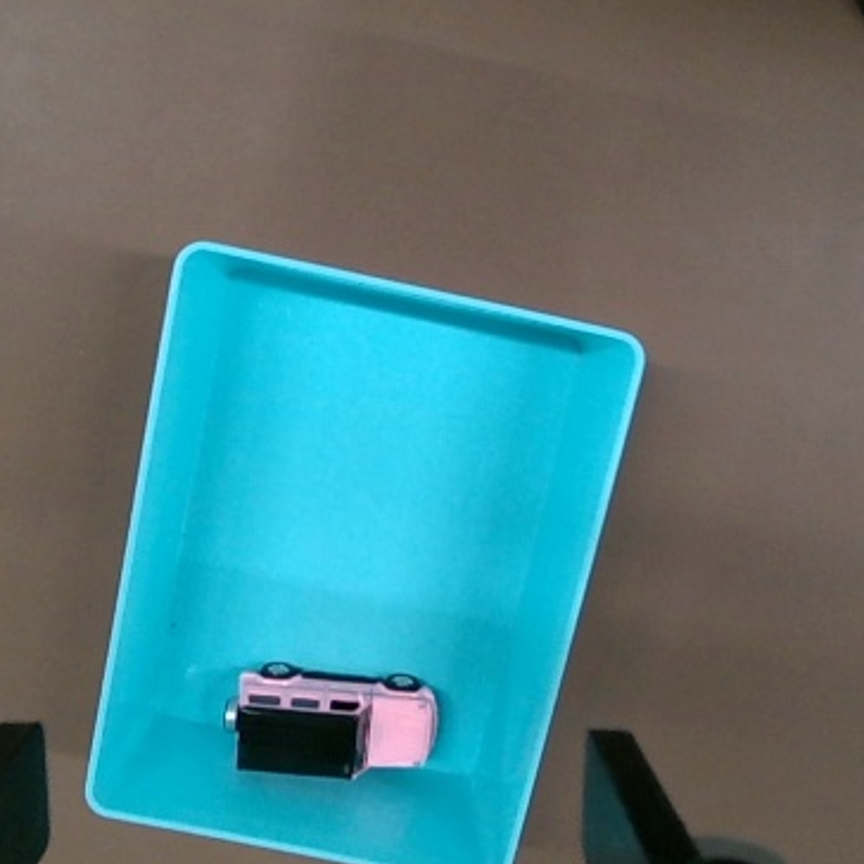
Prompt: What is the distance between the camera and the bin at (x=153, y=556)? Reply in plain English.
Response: 529 mm or so.

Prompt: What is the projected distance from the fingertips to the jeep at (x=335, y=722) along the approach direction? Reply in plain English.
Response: Something like 370 mm.

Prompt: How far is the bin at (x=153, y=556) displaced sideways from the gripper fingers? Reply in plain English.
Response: I'd say 118 mm left.

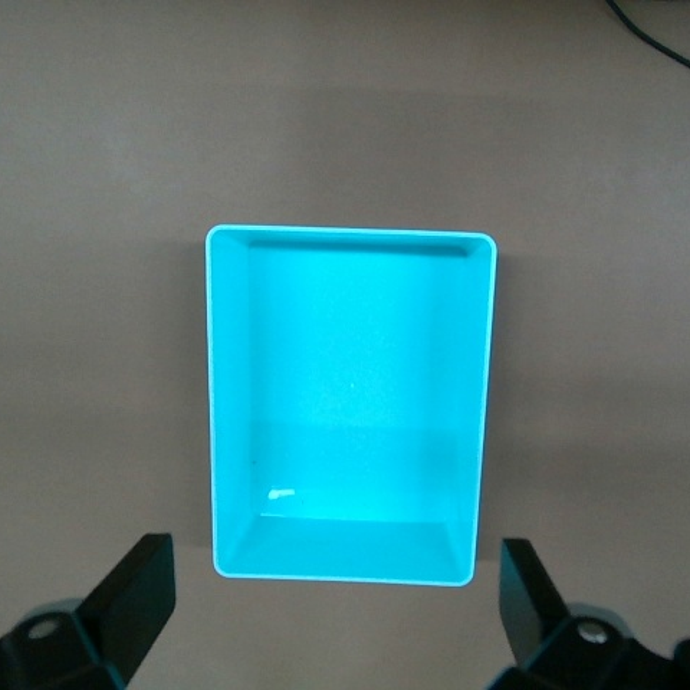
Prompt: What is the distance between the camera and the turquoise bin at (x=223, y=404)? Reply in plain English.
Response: 506 mm or so.

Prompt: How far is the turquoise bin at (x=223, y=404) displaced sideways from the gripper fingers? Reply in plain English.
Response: I'd say 127 mm left.

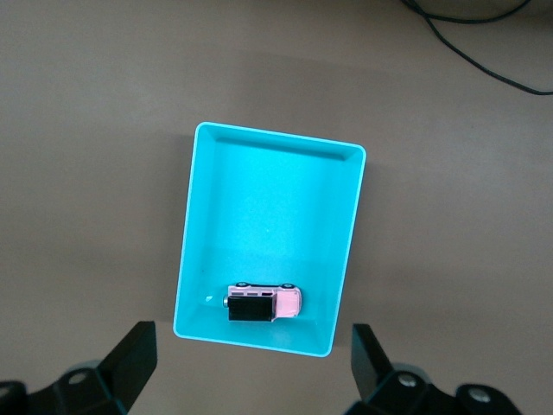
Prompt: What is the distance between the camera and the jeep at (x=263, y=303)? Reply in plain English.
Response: 547 mm or so.

